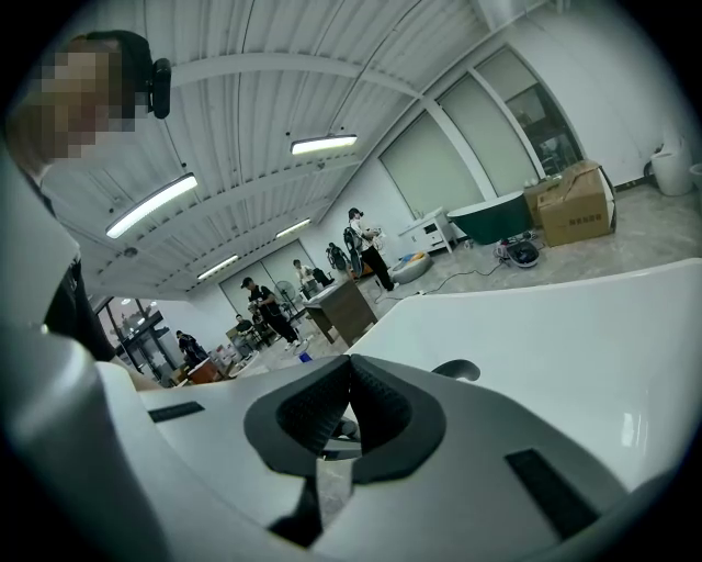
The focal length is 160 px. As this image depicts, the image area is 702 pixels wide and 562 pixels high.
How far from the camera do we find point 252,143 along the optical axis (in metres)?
1.609

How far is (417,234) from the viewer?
10.597 feet

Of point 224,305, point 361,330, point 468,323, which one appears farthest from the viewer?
point 224,305

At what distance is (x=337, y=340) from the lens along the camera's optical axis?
2348 mm

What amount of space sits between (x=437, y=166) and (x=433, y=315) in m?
3.139

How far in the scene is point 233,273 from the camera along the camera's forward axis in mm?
4208

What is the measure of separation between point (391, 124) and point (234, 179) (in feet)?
9.611

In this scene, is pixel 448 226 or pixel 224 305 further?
pixel 224 305

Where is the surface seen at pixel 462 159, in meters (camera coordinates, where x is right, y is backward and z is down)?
(1.898, -2.275, -2.042)

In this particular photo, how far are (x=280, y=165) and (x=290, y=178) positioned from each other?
0.297 meters

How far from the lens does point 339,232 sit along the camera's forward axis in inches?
216.98

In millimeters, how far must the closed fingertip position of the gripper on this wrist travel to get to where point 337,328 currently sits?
1639

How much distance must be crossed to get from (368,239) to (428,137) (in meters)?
2.324

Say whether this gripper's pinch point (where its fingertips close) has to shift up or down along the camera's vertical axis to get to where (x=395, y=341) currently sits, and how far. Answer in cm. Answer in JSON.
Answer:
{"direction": "down", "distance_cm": 32.8}

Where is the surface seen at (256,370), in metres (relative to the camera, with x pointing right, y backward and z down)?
(-1.501, -2.142, 1.448)

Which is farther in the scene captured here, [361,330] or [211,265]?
[211,265]

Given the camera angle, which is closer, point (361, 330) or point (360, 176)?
point (361, 330)

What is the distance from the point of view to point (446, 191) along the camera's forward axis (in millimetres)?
2802

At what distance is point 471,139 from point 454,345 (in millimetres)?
3253

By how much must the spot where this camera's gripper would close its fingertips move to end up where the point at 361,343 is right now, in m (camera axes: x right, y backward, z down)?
(0.047, -0.777, 0.317)

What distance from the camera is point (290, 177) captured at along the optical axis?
262.9 cm

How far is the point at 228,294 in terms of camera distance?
13.687 feet

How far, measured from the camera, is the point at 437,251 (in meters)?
3.374

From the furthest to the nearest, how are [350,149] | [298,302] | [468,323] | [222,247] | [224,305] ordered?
[298,302] > [224,305] > [222,247] > [350,149] > [468,323]

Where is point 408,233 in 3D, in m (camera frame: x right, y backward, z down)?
(1.148, -3.374, -0.902)

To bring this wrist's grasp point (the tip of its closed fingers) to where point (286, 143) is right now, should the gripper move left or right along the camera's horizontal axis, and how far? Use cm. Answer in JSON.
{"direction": "left", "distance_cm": 98.8}

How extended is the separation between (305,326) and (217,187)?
335.7 cm
